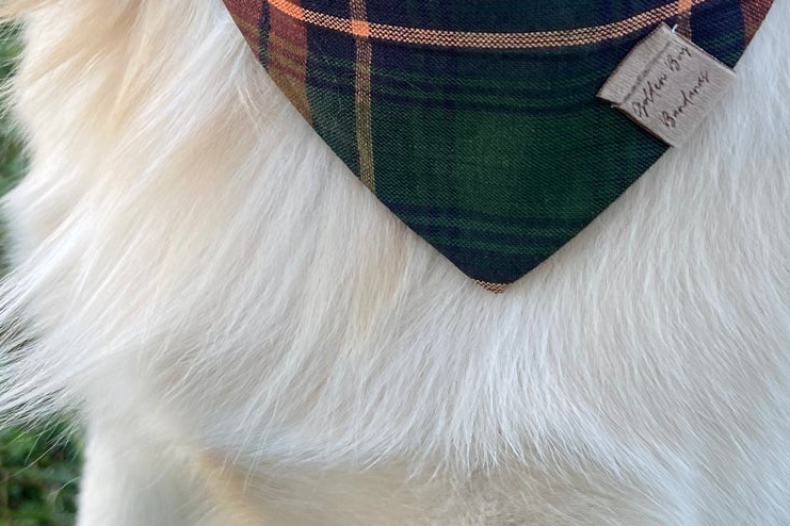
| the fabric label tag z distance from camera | 24 inches |
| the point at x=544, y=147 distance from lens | 24 inches |
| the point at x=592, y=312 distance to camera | 24 inches |
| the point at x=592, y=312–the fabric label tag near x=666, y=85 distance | 3 inches |
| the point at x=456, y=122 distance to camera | 24 inches |
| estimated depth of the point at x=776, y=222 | 24 inches |
